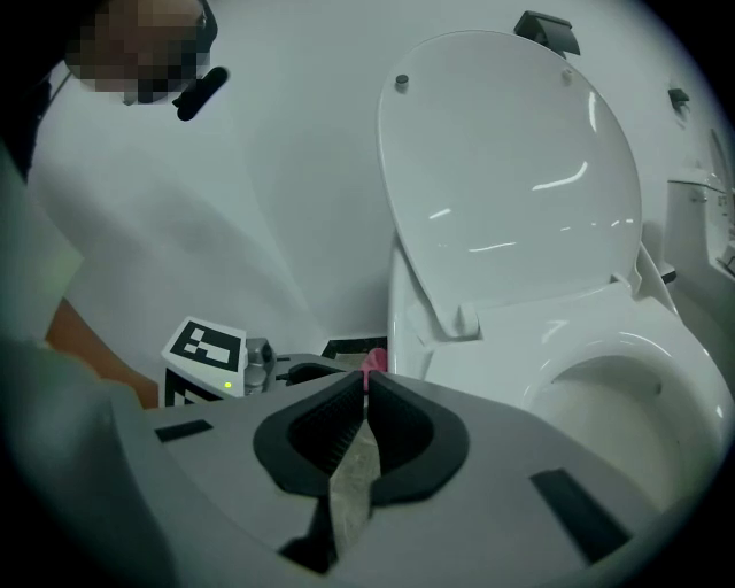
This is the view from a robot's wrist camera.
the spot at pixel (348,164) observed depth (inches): 18
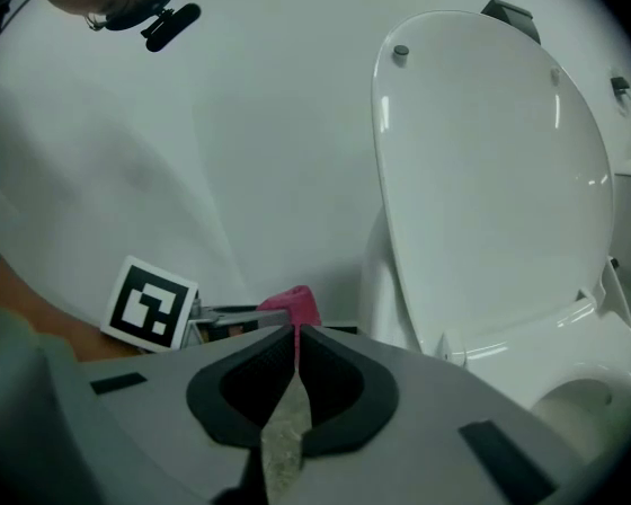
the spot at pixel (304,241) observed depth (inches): 21
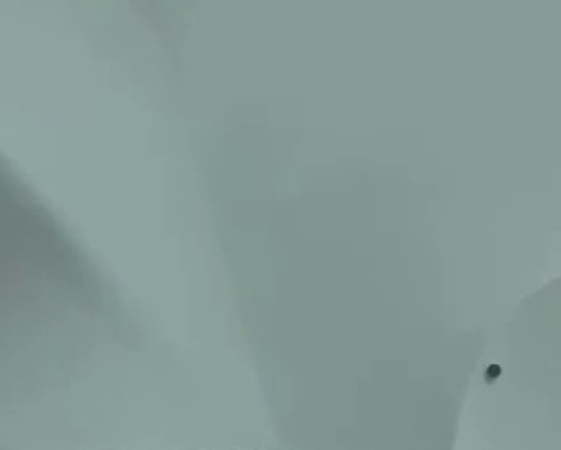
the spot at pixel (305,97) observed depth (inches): 30
